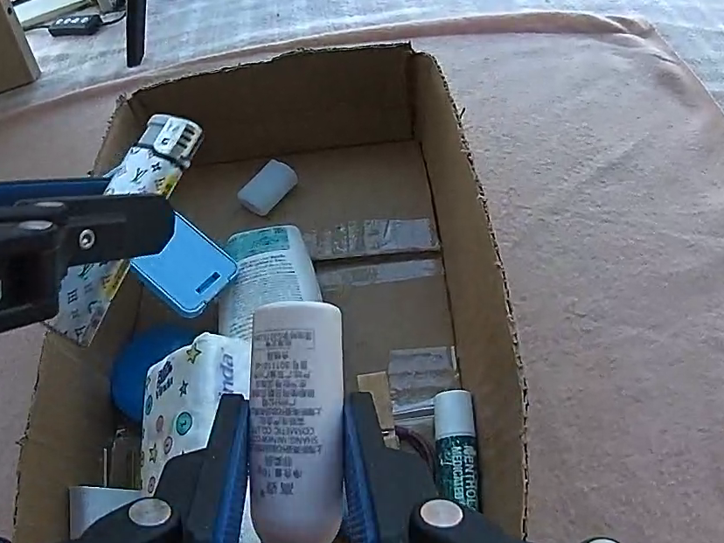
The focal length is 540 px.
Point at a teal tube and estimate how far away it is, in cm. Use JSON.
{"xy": [270, 277], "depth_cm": 23.4}
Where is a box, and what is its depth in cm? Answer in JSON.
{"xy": [493, 277], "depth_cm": 17.9}
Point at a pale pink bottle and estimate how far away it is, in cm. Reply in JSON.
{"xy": [296, 426], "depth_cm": 10.5}
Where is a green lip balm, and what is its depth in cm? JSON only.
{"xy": [456, 443], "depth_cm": 18.6}
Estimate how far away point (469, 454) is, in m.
0.183
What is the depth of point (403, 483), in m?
0.086
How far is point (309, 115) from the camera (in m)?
0.289
